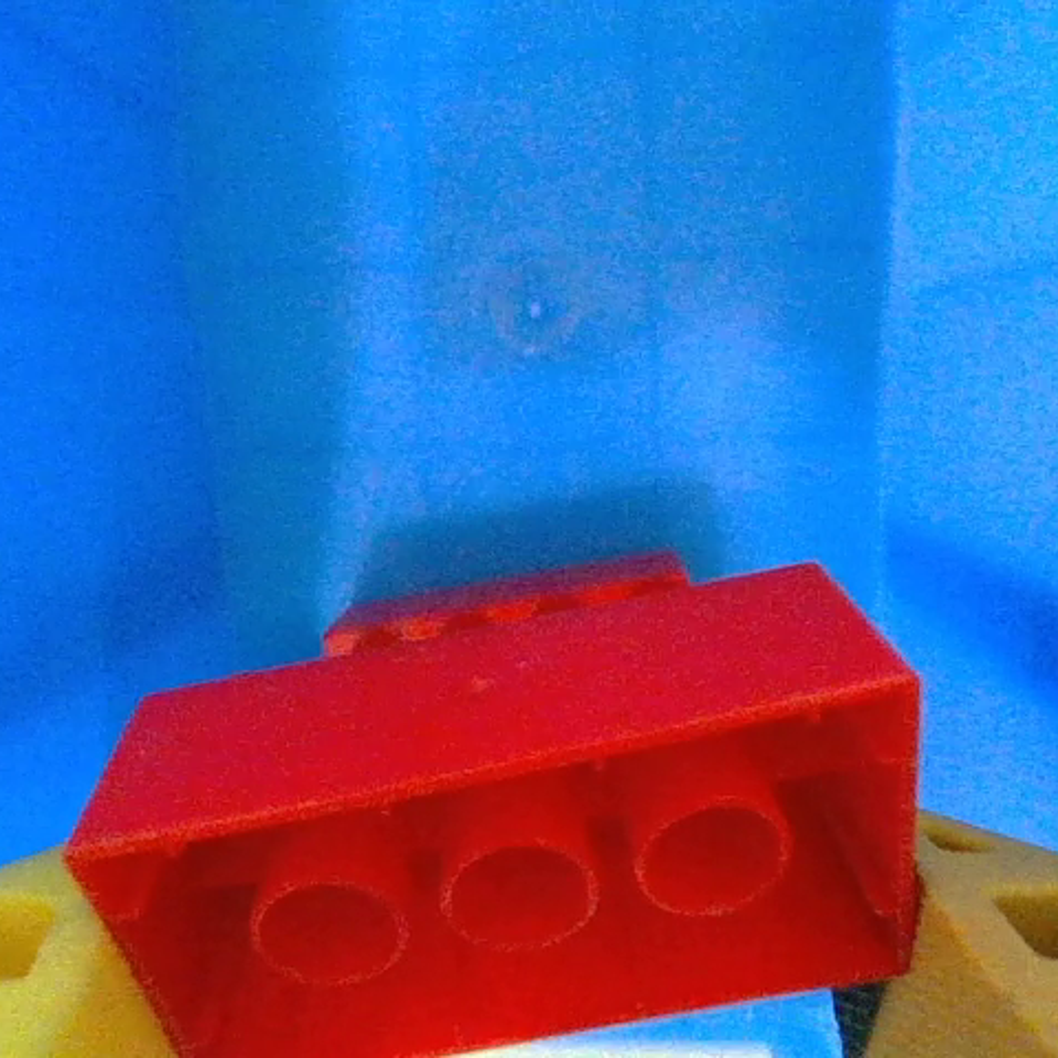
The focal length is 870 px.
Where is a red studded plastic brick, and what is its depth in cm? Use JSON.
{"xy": [567, 821], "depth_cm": 6.7}
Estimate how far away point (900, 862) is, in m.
0.070
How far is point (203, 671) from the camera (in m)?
0.163
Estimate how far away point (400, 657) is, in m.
0.078
